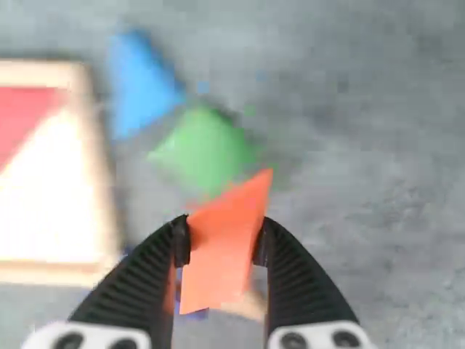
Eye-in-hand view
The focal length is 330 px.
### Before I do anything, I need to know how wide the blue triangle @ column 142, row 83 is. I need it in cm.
3

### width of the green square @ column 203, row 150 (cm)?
4

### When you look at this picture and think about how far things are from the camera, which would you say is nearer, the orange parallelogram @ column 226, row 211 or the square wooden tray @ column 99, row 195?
orange parallelogram

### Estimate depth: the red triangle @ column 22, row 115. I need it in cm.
15

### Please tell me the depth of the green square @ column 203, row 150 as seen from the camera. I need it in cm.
16

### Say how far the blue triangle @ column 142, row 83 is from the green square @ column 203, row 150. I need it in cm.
4

